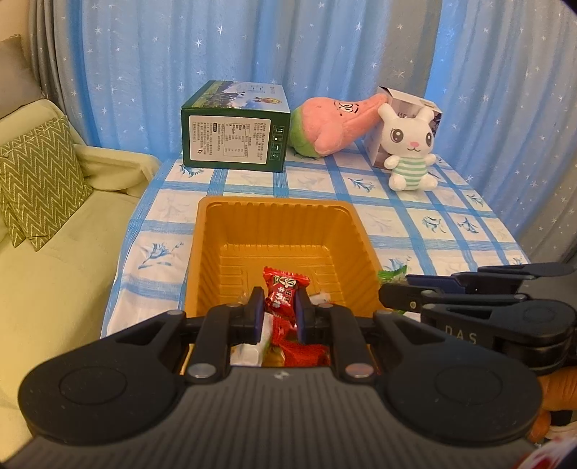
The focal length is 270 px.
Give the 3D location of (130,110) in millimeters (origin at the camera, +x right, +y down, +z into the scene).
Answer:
(-616, -479, 901)

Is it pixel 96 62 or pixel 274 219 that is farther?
pixel 96 62

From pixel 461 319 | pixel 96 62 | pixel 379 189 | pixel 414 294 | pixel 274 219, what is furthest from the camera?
pixel 96 62

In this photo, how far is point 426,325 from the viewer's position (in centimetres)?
8.0

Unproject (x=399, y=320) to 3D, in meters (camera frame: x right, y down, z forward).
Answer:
(0.043, 0.033, 0.087)

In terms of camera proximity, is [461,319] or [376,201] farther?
[376,201]

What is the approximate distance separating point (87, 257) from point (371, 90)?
3.339 ft

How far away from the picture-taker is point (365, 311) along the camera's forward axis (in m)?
0.291

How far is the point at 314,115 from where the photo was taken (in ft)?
1.787

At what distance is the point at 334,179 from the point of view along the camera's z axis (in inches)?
21.38

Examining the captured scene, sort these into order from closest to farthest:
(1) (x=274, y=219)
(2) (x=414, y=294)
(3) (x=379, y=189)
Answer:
(2) (x=414, y=294), (1) (x=274, y=219), (3) (x=379, y=189)

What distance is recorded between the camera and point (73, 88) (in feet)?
2.592

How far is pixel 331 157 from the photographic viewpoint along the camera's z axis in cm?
62.2

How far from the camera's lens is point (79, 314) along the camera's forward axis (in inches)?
22.50

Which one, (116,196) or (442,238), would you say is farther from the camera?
(116,196)

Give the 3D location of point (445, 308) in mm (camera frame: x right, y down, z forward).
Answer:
(86, 42, 118)

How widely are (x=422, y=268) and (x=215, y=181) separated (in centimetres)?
39.4

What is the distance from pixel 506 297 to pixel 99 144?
4.574ft

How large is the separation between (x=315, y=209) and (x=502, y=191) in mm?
940

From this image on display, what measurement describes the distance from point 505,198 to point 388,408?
1189 mm

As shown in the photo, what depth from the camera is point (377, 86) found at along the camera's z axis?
651mm

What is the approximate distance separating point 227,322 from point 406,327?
0.205 feet

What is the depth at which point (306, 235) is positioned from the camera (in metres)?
0.386
